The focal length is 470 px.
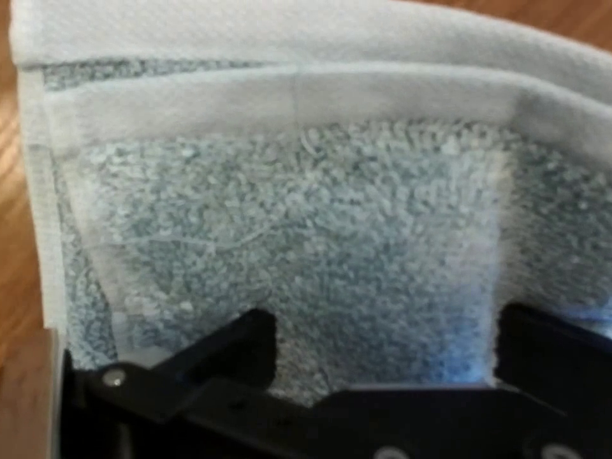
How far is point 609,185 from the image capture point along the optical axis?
125 millimetres

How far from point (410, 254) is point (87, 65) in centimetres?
10.0

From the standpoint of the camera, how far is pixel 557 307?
0.14 m

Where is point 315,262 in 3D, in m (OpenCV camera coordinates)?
(0.003, 0.010, 0.136)

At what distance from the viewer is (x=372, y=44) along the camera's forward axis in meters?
0.12

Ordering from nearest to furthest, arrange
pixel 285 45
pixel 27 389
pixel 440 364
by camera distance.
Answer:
pixel 27 389
pixel 285 45
pixel 440 364

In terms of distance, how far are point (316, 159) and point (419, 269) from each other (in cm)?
4.4

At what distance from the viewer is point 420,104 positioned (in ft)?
0.41

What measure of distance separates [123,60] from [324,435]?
0.330 ft

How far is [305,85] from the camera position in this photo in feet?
0.40

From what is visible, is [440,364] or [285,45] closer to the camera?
[285,45]

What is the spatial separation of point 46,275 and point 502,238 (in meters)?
0.13

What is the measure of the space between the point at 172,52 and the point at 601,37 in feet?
0.38

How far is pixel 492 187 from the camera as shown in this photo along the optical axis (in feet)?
0.43

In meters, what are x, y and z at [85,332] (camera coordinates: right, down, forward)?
(-0.064, 0.030, 0.134)

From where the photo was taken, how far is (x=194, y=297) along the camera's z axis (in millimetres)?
137

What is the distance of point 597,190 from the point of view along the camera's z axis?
12.6cm

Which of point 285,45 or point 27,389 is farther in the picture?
point 285,45

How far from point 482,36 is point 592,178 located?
0.155 feet

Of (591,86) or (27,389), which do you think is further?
(591,86)

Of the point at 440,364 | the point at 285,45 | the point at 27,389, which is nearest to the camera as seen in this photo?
the point at 27,389

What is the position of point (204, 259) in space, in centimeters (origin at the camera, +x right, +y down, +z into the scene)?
(-2.9, 0.9, 13.4)

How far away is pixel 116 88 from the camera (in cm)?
11.8
